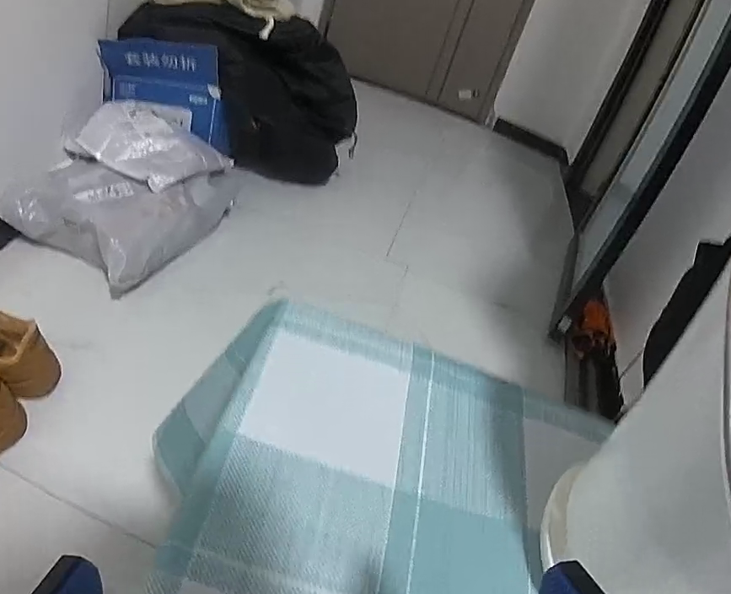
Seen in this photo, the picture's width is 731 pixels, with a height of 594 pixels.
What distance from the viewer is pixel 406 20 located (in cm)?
215.4

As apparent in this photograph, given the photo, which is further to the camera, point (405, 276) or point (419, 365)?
point (405, 276)

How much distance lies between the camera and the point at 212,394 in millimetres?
361

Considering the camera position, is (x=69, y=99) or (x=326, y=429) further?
(x=69, y=99)

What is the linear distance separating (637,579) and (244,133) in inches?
46.10

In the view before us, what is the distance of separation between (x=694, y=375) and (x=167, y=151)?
102.2 cm

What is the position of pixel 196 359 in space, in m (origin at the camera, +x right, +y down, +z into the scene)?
(-0.270, 0.094, 0.798)

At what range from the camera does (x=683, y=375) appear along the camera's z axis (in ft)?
0.53

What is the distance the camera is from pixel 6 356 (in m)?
0.60

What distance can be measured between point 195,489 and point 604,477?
0.17 metres

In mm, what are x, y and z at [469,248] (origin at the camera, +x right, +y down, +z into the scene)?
(268, -132, 1338)

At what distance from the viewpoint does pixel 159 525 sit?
0.57 m

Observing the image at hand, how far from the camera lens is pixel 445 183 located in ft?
5.37

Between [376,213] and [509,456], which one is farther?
[376,213]

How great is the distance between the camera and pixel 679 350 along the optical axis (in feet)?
0.58

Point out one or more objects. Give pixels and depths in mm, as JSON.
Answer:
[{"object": "blue box", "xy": [166, 82], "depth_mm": 1017}, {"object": "holder", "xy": [655, 504], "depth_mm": 156}]

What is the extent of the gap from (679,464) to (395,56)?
243.2 cm

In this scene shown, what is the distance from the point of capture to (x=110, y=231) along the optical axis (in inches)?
31.69
